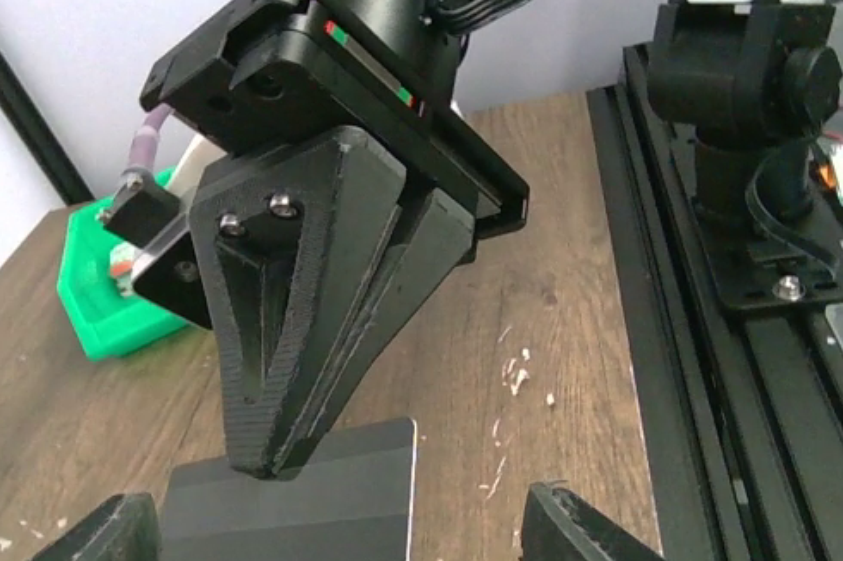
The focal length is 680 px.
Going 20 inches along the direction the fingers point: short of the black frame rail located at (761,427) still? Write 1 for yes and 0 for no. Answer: 0
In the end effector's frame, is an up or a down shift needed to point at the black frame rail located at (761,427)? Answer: Go down.
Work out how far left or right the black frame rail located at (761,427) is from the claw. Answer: That's 212 millimeters right.
